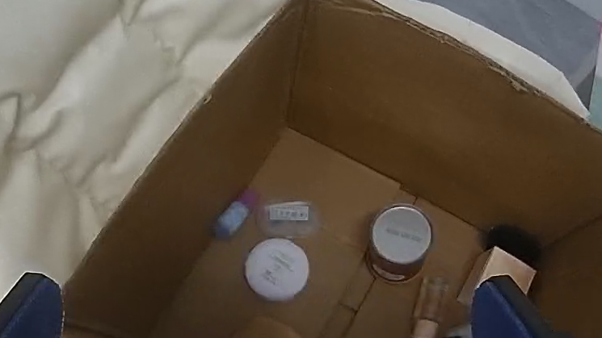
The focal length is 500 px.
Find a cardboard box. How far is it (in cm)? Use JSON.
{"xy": [355, 109], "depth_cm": 42.1}
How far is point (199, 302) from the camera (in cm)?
43.7
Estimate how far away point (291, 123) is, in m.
0.50
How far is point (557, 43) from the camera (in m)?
1.07
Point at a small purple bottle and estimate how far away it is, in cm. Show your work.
Location: (243, 204)
Opposite edges: (215, 237), (255, 193)
Apparent size = √((255 − 215)² + (237 − 193)²) = 59 px
Physical size ≈ 5.8 cm
Depth = focal length × physical size / apparent size = 500 × 5.8 / 59 = 49.2 cm
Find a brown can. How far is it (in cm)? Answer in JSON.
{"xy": [400, 236], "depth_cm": 40.2}
